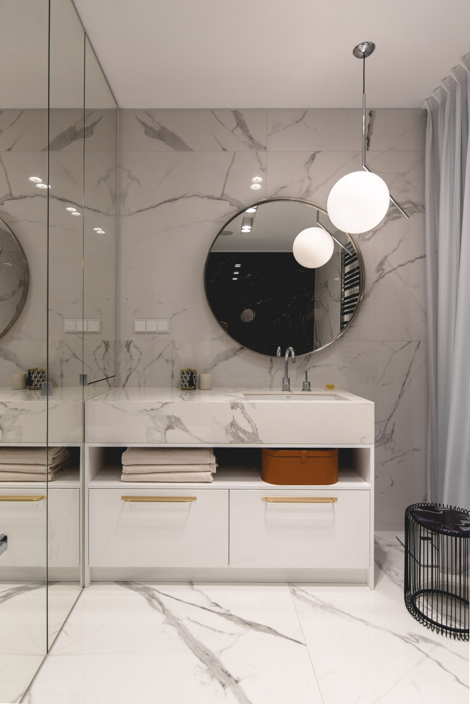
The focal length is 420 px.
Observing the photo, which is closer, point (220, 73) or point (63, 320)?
point (63, 320)

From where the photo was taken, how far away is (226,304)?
2338 mm

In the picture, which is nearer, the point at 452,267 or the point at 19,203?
the point at 19,203

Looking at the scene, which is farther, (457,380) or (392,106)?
(392,106)

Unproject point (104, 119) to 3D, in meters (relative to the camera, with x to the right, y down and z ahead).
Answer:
(-0.65, -1.17, 2.09)

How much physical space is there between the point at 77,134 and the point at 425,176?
180 cm

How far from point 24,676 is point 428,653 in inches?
51.4

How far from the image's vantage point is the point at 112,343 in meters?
2.26

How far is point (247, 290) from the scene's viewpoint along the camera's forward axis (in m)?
2.34

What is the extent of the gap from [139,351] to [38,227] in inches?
44.9

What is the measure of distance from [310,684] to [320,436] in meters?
0.85

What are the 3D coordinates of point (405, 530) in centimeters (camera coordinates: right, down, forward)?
(80, 84, 196)

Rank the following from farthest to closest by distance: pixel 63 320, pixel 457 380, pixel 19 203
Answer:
pixel 457 380, pixel 63 320, pixel 19 203

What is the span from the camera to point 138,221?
7.72 feet

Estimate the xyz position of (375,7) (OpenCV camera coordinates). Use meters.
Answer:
(0.56, -1.38, 1.68)

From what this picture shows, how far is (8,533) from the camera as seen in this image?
41.6 inches

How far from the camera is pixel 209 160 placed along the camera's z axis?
2.35 metres

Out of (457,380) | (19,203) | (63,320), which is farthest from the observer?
(457,380)

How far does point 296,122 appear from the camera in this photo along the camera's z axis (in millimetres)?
2344

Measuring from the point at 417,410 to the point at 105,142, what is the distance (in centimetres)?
220

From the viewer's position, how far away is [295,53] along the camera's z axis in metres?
1.92

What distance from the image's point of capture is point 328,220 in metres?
2.34

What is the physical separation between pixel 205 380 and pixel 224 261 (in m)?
0.67
